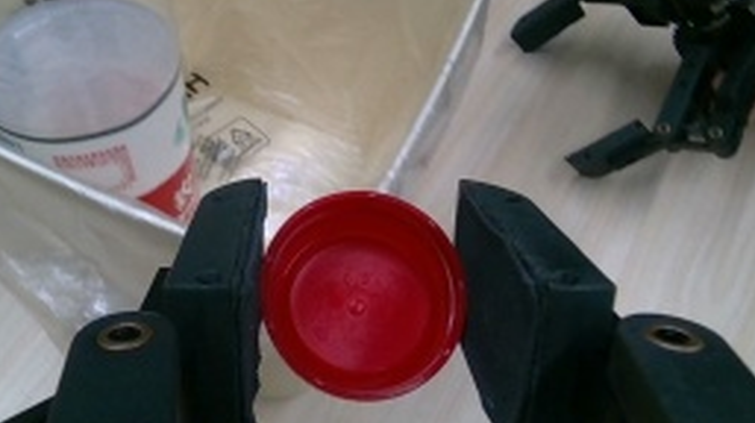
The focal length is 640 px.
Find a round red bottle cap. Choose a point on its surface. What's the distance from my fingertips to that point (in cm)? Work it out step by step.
Where the fingertips would meet: at (363, 245), depth ≈ 11.4 cm
Round red bottle cap: at (362, 277), depth ≈ 9.7 cm
Ahead = object depth - fingertip depth = 9.7 - 11.4 = -1.7 cm
Right of the fingertips ≈ -0.1 cm
Down from the fingertips ≈ 0.4 cm
Total distance = √(ahead² + right² + down²) = √((-1.7)² + (-0.1)² + 0.4²) = 1.7 cm
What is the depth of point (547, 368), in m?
0.077
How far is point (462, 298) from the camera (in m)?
0.094
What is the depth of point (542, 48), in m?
0.401
